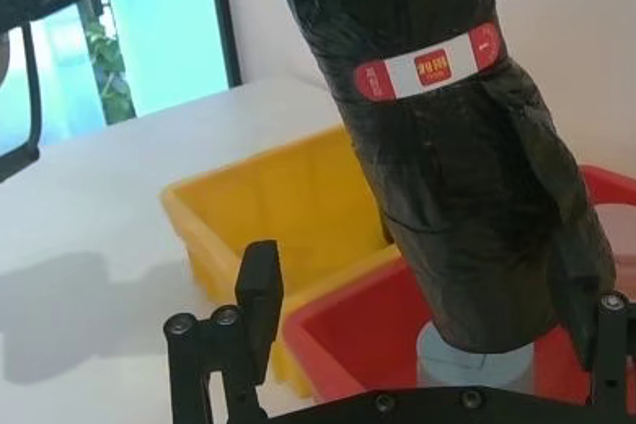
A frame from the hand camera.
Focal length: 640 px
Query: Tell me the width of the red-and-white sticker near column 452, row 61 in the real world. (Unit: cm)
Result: 1.0 cm
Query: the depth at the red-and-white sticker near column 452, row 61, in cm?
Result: 15.6 cm
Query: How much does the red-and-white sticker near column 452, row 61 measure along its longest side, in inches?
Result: 1.5 in
